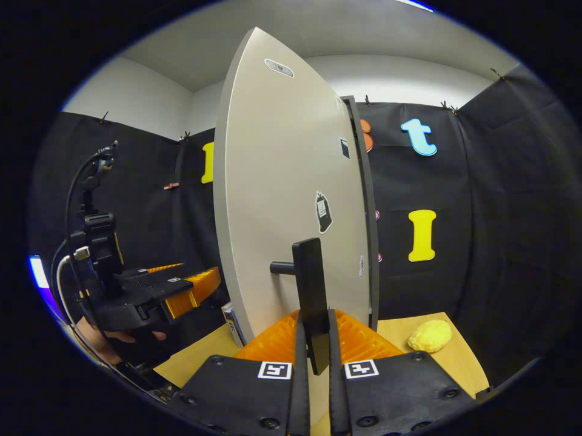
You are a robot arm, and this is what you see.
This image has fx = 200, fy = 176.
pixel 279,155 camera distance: 15.5 cm
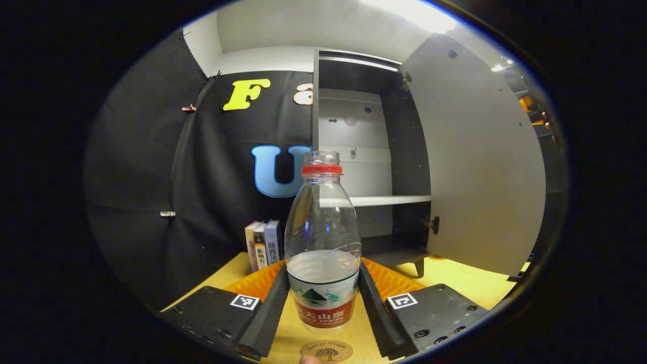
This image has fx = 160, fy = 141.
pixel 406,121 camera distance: 53.5 cm
